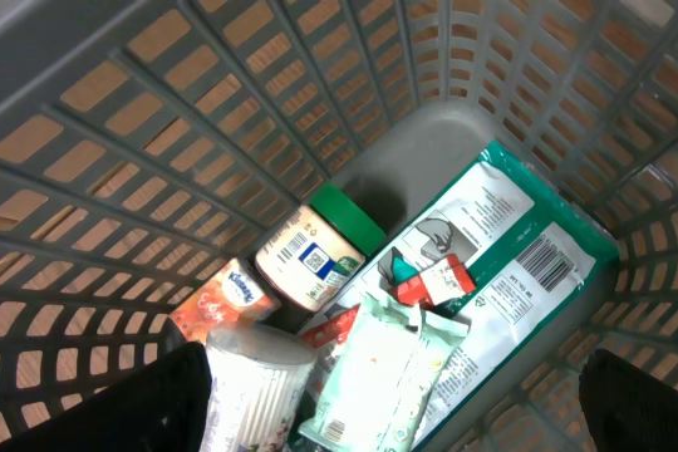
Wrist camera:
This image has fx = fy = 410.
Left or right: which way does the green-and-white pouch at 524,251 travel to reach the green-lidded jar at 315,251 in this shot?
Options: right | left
left
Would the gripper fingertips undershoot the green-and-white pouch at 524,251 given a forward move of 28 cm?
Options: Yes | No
No
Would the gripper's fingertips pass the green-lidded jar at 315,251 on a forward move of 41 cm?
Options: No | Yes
Yes
